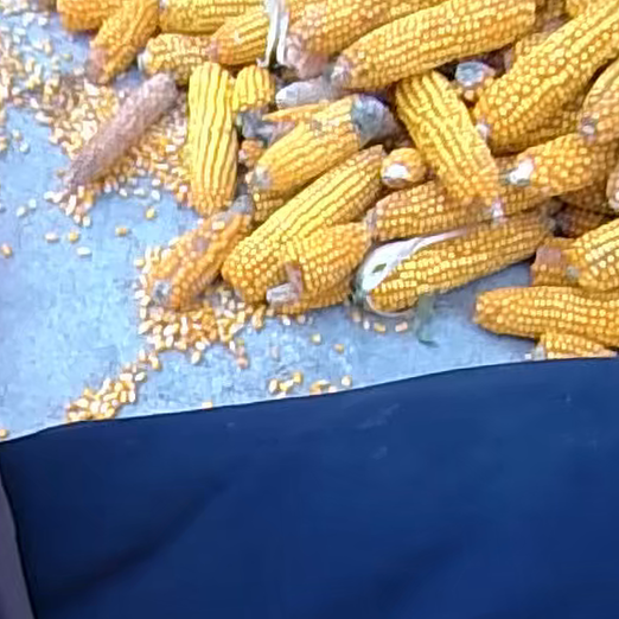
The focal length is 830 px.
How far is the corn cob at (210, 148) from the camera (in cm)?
82.3
